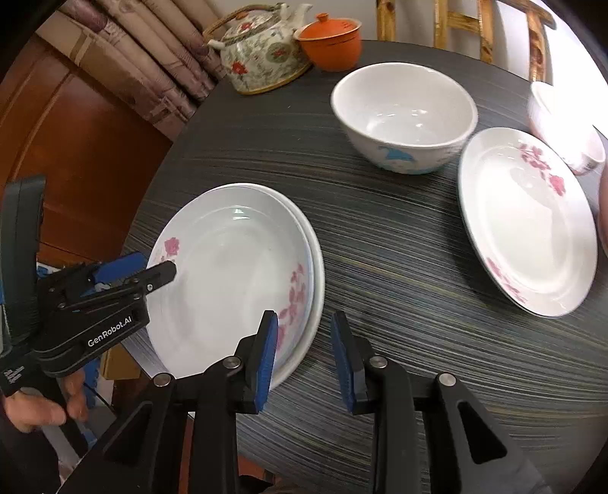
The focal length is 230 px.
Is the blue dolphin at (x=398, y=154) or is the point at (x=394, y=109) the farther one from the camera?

point at (x=394, y=109)

